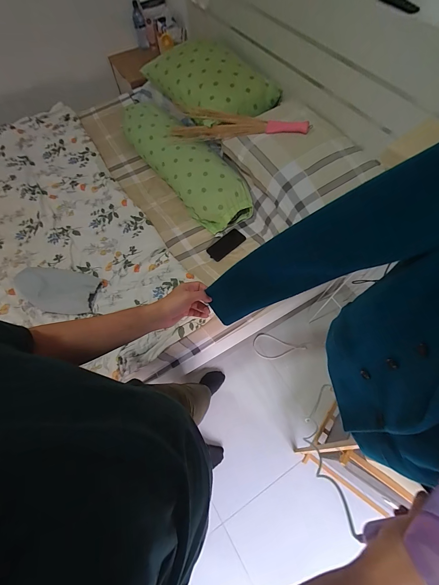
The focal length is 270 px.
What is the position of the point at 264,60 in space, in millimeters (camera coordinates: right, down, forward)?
(194, -989, 1163)

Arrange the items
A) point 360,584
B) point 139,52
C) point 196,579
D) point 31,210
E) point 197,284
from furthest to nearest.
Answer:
point 139,52
point 31,210
point 196,579
point 197,284
point 360,584

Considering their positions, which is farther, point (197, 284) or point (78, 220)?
point (78, 220)

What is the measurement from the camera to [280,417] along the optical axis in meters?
1.368

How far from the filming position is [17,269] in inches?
42.53

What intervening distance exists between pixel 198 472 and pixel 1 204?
56.48 inches

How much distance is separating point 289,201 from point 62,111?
1434 millimetres

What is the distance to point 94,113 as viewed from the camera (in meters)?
1.625

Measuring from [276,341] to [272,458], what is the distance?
56.4 cm

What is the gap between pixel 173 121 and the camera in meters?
1.295

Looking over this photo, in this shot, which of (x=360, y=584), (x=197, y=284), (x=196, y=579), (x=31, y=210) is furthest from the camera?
(x=31, y=210)

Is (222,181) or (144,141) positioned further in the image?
(144,141)

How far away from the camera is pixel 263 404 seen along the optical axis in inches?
55.51

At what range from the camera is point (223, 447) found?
1.338 meters

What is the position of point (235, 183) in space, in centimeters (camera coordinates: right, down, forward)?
(6.5, -45.1, 112.6)

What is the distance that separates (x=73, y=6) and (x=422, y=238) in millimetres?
683

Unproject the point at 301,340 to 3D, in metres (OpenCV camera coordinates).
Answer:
(0.461, 0.268, 1.526)

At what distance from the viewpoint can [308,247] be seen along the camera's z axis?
46.1 centimetres

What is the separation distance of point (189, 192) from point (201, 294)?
720 mm

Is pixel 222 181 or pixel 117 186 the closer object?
pixel 222 181

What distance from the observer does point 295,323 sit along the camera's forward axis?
1554 mm

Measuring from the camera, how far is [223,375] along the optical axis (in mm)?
1445

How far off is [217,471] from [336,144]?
1.480 metres
